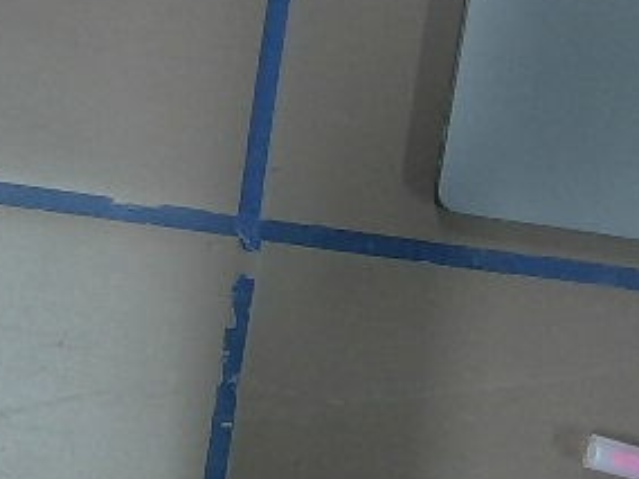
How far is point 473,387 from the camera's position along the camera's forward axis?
1.614 ft

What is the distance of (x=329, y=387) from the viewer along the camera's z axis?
0.484 m

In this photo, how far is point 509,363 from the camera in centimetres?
49.3

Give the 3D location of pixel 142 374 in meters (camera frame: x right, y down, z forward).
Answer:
(-0.081, 0.062, 0.473)

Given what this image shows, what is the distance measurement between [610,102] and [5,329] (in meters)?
0.291

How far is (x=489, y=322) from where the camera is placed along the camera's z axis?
0.490 meters

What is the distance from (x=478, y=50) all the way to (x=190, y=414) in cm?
21.0

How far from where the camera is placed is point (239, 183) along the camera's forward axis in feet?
1.548

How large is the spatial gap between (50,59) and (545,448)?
0.948ft

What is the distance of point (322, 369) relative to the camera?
48.3 centimetres

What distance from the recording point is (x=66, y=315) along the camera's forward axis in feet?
1.532

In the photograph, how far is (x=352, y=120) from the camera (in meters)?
0.476

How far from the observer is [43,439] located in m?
0.470

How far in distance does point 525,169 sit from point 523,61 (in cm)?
4.8

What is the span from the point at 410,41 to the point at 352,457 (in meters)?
0.192

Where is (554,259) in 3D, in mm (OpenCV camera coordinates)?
(106, 9, 491)

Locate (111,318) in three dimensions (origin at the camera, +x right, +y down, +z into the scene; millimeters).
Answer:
(-95, 36, 470)
